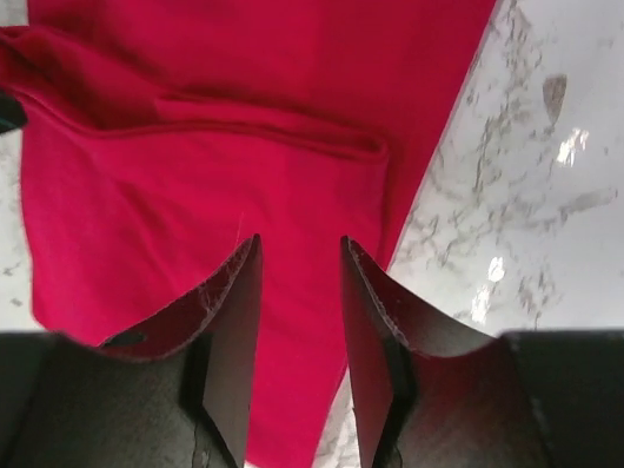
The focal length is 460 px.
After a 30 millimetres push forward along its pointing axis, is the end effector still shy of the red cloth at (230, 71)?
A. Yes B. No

A. Yes

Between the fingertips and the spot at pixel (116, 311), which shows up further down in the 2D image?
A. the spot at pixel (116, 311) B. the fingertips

A. the spot at pixel (116, 311)

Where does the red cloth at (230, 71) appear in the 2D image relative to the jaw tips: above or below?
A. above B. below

A. above

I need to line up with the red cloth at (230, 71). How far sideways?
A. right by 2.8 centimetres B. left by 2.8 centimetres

B. left by 2.8 centimetres

